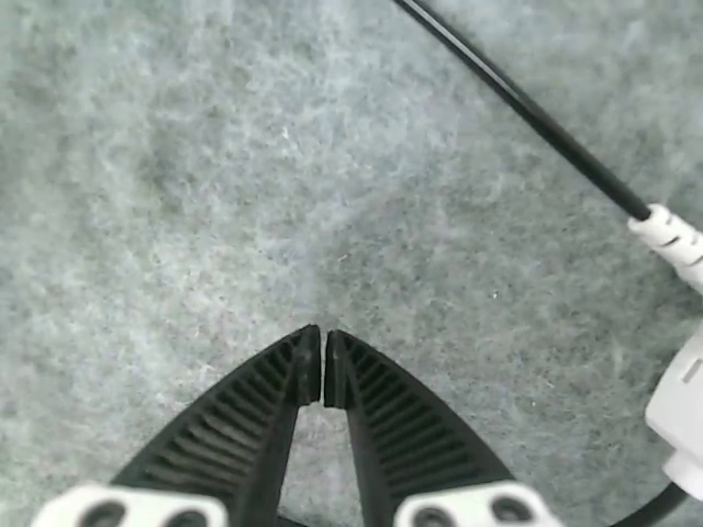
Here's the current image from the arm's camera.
Work out how far the white plug at pixel (683, 417) is from the spot at pixel (462, 52). Tell me briefly.

Roughly 4.1 inches.

Estimate the camera's range to the white plug at pixel (683, 417). Tell me briefly.

Roughly 4.8 inches from the viewpoint.

Tell me how far into the scene the spot at pixel (520, 378) sits, measured from the camera. Tell me briefly.

Depth: 5.4 inches.

Determine the distance from the spot at pixel (460, 390) to the spot at pixel (154, 208). Tell me briefly.

It's about 3.7 inches.

The spot at pixel (520, 378) and the spot at pixel (300, 235): distance? Tell me briefly.

Straight line: 2.8 inches.

In this picture, how far from the camera is the spot at pixel (460, 390)? Tell me briefly.

Its depth is about 5.4 inches.

At what distance from the camera does the spot at pixel (300, 235) appear? Tell me briefly.

Around 5.0 inches.

